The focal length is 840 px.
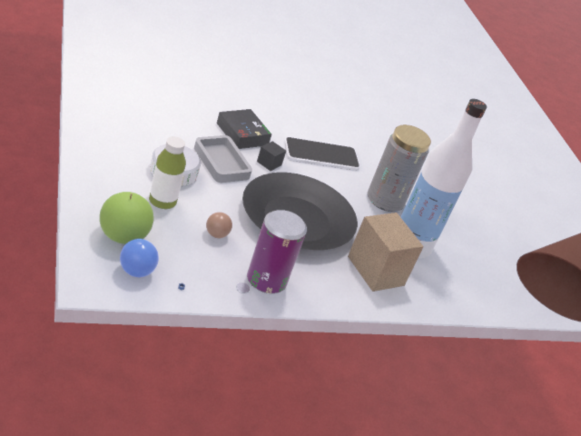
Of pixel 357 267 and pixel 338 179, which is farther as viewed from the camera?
pixel 338 179

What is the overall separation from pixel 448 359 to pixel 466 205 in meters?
0.832

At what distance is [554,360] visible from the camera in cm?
247.9

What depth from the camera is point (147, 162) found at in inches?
58.59

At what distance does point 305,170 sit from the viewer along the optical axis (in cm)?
159.9

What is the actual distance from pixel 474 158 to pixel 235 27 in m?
0.633

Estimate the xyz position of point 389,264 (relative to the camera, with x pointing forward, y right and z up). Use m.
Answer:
(1.350, 0.159, -0.075)

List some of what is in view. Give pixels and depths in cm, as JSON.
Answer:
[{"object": "bottle", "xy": [168, 174], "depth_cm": 135.8}, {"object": "ball", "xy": [139, 258], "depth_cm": 122.9}, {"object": "can", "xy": [276, 251], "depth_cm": 125.4}]

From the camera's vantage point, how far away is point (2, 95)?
2.754 metres

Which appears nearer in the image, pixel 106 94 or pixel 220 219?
pixel 220 219

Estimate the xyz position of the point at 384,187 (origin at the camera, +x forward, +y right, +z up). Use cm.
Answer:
(153.4, 17.1, 5.5)

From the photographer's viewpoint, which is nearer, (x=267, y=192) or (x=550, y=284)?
(x=550, y=284)

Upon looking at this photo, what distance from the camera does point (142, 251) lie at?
1233mm

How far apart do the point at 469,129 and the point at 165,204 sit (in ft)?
1.672

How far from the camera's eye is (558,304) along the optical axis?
118.0 centimetres

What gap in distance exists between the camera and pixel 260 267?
4.209 feet

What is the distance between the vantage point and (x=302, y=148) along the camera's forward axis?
5.377 ft

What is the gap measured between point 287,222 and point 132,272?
23.8 centimetres
